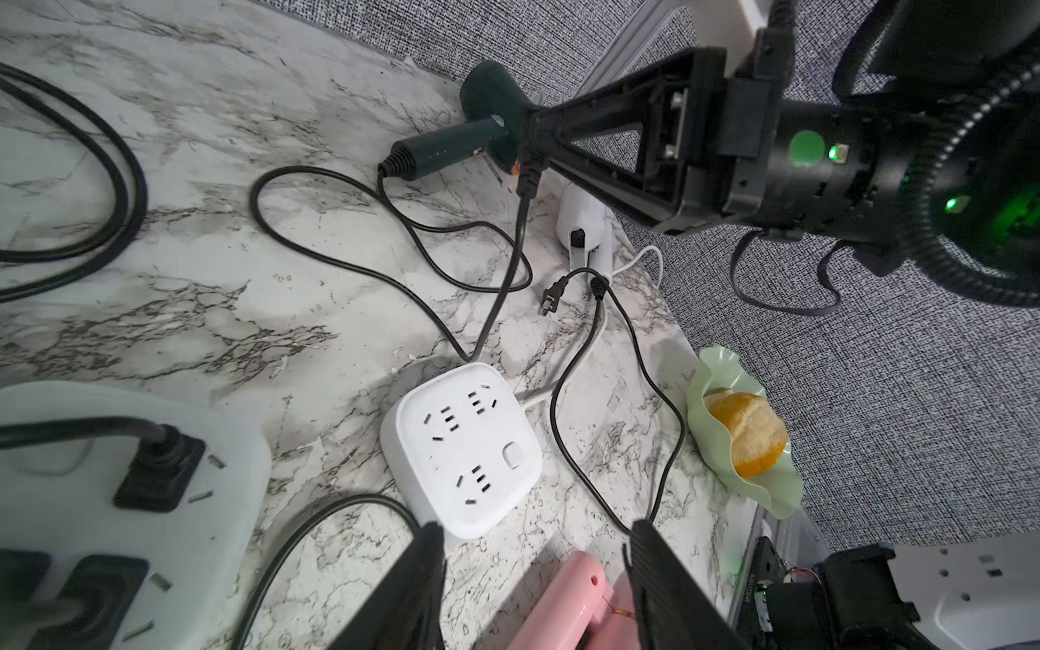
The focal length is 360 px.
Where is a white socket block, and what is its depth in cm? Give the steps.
Pixel: (456, 436)
Endpoints: (398, 486), (527, 422)
Size in pixels = √((527 - 398)² + (486 - 422)²) = 144 px
Real size ≈ 9.7 cm
Distance = focal length · real size / size in pixels = 360 · 9.7 / 144 = 24.2 cm
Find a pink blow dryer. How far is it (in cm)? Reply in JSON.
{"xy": [579, 605], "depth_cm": 23.5}
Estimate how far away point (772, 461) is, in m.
0.45
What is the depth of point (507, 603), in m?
0.24
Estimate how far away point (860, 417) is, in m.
0.57
